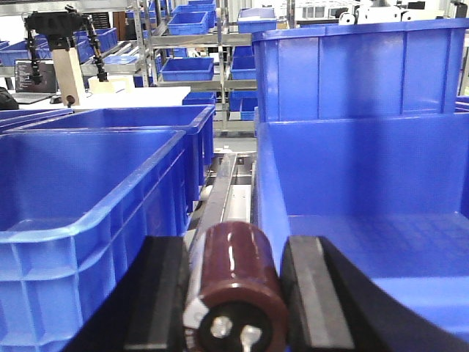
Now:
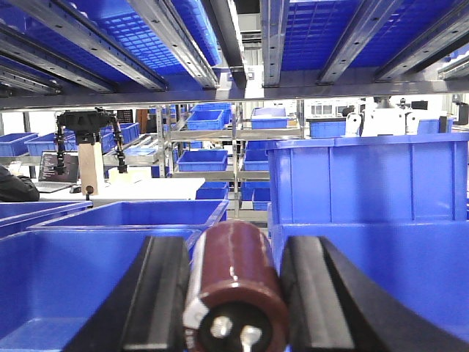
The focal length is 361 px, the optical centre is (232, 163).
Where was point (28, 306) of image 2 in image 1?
[17, 207]
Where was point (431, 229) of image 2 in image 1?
[418, 122]
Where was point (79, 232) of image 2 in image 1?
[60, 134]
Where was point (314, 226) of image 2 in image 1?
[301, 123]
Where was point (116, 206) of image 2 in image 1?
[98, 112]
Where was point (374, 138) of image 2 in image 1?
[368, 25]
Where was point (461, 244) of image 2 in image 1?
[446, 136]
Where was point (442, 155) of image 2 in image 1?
[437, 44]
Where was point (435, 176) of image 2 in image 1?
[428, 67]
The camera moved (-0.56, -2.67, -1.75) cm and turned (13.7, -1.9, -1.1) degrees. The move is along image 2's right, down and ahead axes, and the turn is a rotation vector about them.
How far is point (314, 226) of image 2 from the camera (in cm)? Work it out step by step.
In image 1: (301, 123)
Lens distortion: small
With the camera's turn undone = (301, 123) rotated by (-13.7, 1.9, 1.1) degrees = (314, 211)
Disparity in y = 211 − 226 = -15 px
Pixels from centre = 211 − 163 = 48 px
Depth = (focal length × move down − pixels from centre × move ahead) ÷ disparity = (361 × (-2.67) − 48 × (-1.75)) ÷ (-15) = (-963.87 − (-84)) ÷ (-15) = -879.87 ÷ (-15) = 58.7 cm
